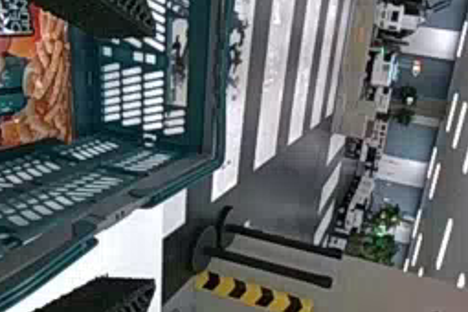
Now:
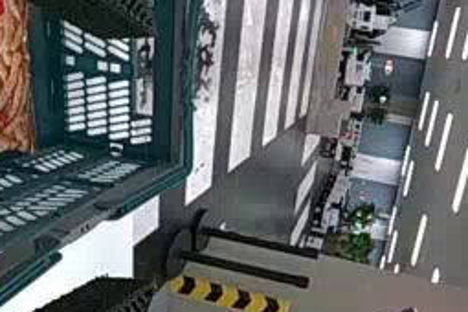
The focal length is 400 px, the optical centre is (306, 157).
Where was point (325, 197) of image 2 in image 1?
[349, 198]
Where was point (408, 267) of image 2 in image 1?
[432, 270]
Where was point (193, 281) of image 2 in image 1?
[217, 277]
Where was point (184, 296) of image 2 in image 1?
[208, 291]
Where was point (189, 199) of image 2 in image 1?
[216, 195]
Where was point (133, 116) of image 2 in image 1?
[166, 107]
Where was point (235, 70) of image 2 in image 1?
[263, 69]
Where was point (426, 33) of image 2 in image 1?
[456, 34]
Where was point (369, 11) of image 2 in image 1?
[397, 11]
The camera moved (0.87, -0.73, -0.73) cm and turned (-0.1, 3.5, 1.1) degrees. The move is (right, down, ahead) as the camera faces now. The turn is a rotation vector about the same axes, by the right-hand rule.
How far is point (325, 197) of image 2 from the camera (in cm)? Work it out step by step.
Match in image 1: (349, 198)
Lens distortion: small
Corrected for the turn = (349, 198) rotated by (0.1, -3.5, -1.1) degrees = (325, 197)
Shift in x = 325 − 325 = 0 px, too small to triangulate
Depth by eye ≈ 1094.8 cm
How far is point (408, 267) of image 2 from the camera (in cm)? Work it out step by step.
Match in image 1: (432, 270)
Lens distortion: small
Corrected for the turn = (432, 270) rotated by (0.1, -3.5, -1.1) degrees = (408, 265)
Shift in y = 265 − 267 = -2 px, too small to triangulate
Depth by eye ≈ 937.0 cm
